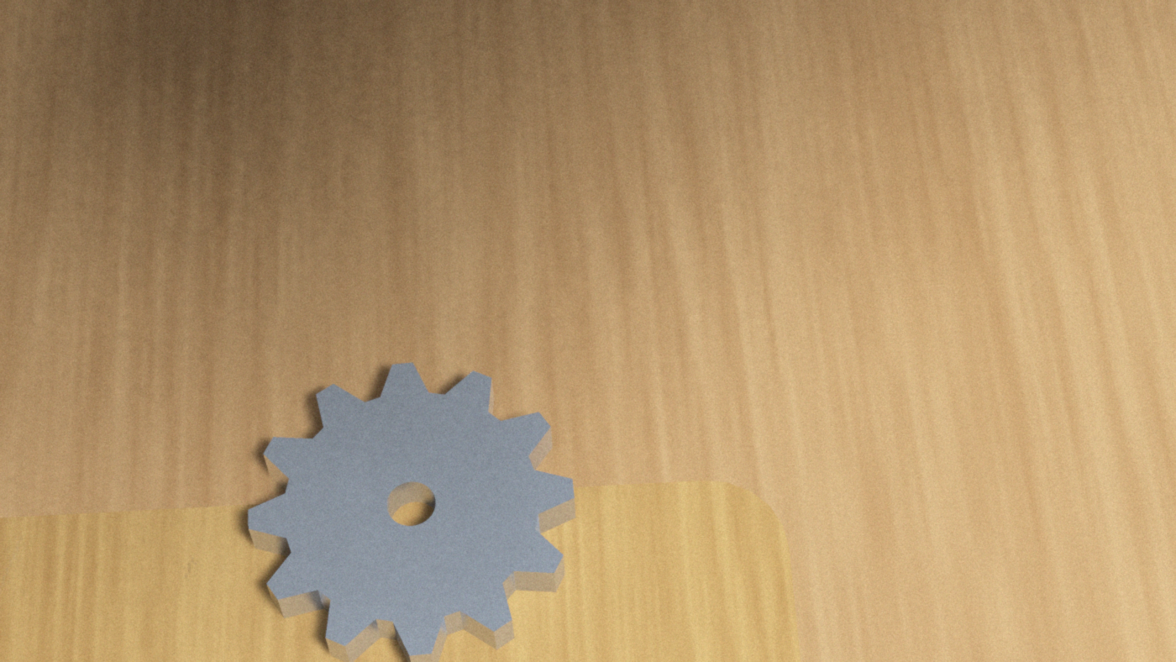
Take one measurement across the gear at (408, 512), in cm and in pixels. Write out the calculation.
Physical size ~ 5.1 cm
Edge pixels: (248, 512), (574, 512)
Apparent size = 574 - 248 = 326 px
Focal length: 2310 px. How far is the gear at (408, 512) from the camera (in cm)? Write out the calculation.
Distance from the camera = focal length * physical size / apparent size = 2310 * 5.1 / 326 = 36.1 cm
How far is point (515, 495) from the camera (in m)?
0.361
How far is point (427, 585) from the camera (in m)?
0.354
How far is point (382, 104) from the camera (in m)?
0.410
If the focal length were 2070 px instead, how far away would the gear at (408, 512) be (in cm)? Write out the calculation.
Distance from the camera = focal length * physical size / apparent size = 2070 * 5.1 / 326 = 32.4 cm
